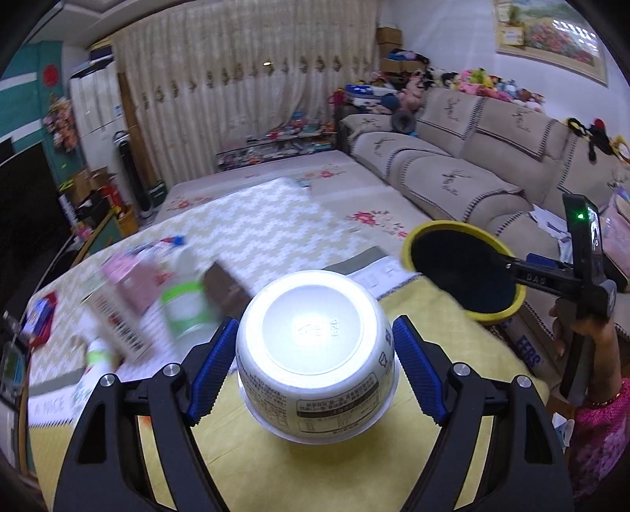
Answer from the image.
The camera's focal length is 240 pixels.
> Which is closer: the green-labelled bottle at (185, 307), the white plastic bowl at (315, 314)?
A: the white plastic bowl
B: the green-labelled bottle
A
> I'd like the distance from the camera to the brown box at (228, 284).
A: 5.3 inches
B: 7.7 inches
B
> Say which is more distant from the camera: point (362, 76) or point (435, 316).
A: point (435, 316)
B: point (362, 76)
B
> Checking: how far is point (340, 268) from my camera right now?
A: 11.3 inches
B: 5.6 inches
A
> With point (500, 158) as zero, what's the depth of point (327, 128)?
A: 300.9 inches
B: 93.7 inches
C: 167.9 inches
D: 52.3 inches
D
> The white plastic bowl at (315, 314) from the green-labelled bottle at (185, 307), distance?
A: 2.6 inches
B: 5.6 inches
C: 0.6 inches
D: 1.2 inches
B
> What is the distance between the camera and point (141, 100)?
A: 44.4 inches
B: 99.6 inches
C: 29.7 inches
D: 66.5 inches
D
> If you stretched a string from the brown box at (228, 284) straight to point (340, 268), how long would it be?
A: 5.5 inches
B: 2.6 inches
A
